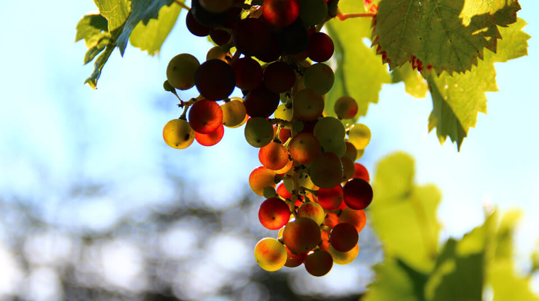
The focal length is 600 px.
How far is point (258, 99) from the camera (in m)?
0.205
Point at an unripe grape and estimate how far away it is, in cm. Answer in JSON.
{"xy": [301, 235], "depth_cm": 20.5}
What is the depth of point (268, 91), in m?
0.207
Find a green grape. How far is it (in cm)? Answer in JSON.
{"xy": [182, 71], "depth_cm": 20.4}
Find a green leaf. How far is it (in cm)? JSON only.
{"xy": [471, 88], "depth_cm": 25.8}
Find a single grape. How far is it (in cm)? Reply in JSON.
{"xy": [215, 80], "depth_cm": 19.5}
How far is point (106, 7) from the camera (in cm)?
21.9
